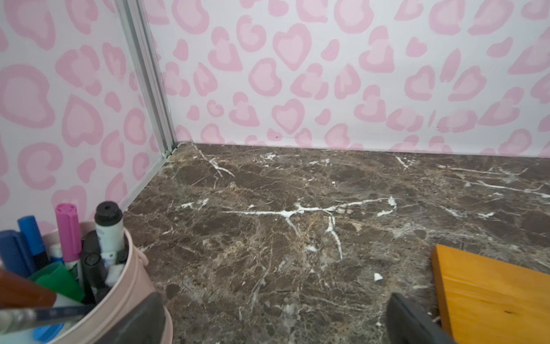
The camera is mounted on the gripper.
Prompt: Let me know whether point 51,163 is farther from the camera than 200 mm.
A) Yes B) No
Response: A) Yes

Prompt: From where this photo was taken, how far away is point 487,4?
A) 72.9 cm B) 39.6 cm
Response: B) 39.6 cm

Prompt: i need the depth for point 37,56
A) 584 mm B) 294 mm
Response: B) 294 mm

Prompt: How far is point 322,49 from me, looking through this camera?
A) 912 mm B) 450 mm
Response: B) 450 mm

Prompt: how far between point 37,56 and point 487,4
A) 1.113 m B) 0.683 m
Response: B) 0.683 m

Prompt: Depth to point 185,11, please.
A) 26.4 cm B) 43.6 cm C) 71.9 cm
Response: B) 43.6 cm

